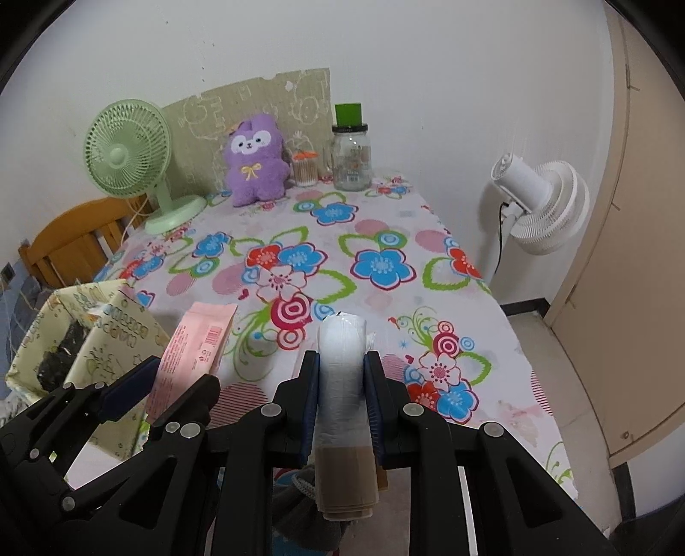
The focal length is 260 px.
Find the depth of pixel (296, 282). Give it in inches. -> 13 inches.
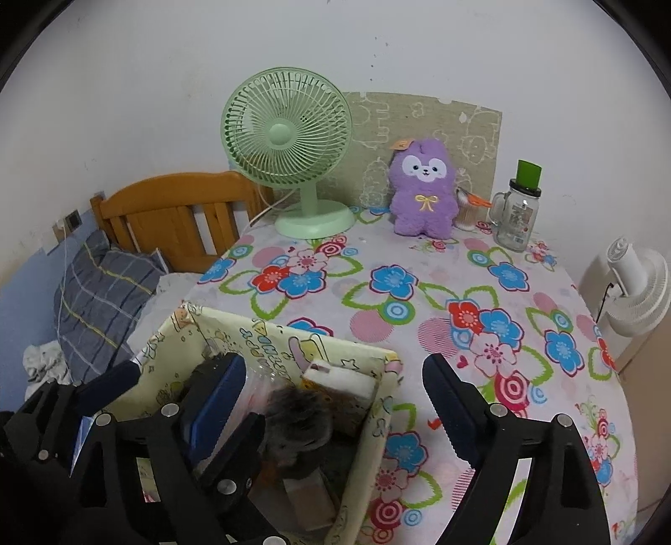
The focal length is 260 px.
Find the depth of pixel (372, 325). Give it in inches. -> 12 inches.
